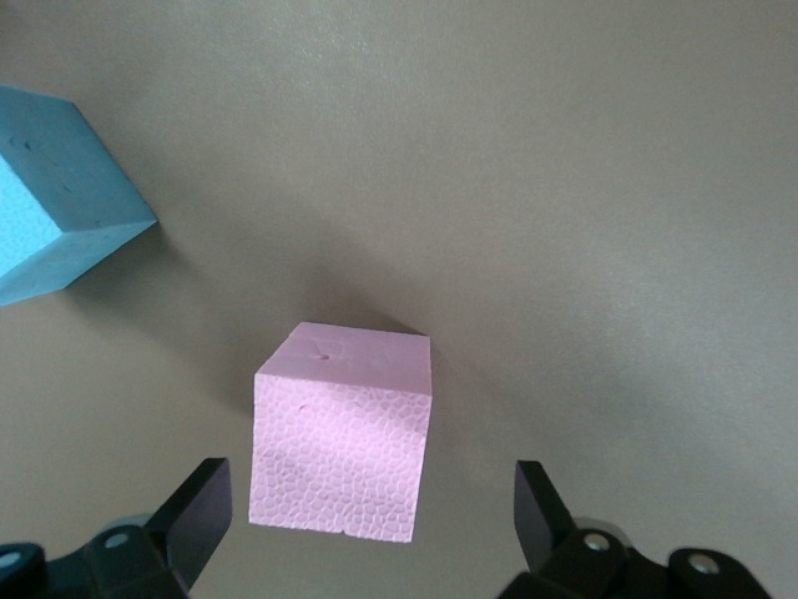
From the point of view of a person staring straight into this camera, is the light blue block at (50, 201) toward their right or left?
Right
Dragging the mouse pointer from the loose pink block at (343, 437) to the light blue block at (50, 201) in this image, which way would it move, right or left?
Left
